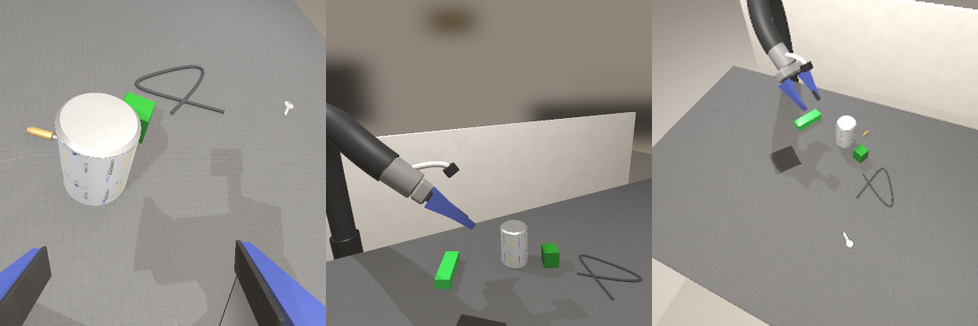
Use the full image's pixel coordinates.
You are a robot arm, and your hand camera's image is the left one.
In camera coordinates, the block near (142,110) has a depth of 317 millimetres.
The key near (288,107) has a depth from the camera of 486 millimetres.
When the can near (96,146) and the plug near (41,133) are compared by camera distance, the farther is the plug.
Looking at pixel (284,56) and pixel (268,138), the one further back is pixel (284,56).
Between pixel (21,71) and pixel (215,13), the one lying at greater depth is pixel (215,13).
